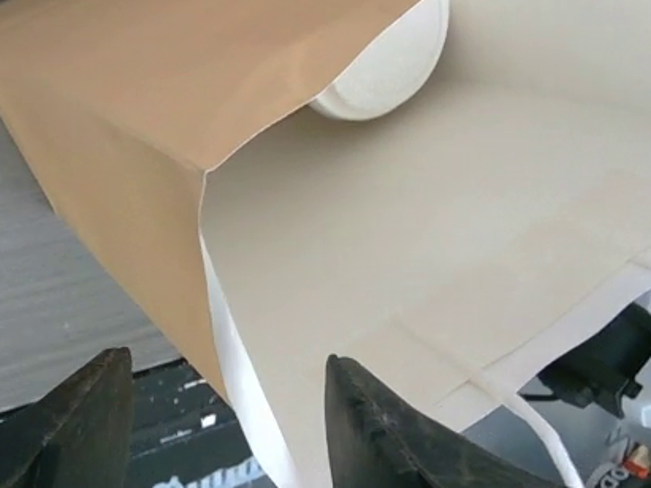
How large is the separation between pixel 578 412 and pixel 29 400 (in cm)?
63.6

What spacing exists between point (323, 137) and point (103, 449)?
0.869 feet

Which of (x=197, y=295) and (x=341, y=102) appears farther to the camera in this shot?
(x=341, y=102)

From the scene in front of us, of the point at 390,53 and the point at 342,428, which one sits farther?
the point at 390,53

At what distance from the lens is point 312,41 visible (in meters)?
0.141

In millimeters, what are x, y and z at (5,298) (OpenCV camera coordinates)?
(-186, 31, 376)

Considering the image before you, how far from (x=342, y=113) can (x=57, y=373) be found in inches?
9.45

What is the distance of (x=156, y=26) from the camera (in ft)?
0.652

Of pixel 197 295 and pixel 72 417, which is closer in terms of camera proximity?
pixel 72 417

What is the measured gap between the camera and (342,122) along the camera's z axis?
1.204ft

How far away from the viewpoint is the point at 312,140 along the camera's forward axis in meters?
0.359

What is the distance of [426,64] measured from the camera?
1.129 ft

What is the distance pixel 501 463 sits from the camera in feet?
0.289

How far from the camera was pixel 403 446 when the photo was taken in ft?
0.300

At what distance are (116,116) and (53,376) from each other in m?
0.307

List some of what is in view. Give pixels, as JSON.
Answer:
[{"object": "takeout coffee", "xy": [380, 57]}]

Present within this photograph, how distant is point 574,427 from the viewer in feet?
2.703

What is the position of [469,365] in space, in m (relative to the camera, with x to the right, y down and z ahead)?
(0.045, 0.038, 0.222)
